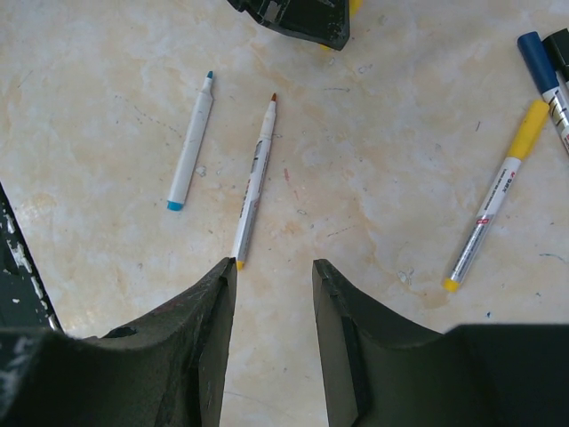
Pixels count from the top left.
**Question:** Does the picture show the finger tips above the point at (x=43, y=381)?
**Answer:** Yes.

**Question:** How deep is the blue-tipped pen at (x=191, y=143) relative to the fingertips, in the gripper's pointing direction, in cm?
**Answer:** 13.3 centimetres.

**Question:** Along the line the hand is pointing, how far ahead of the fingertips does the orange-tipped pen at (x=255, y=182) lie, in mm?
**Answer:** 104 millimetres.

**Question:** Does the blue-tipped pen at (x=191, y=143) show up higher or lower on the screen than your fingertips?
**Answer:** Higher.

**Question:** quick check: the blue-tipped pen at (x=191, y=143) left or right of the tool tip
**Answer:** Left.

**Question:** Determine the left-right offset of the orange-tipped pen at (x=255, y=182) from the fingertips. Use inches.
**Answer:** Left: 0.7 inches.

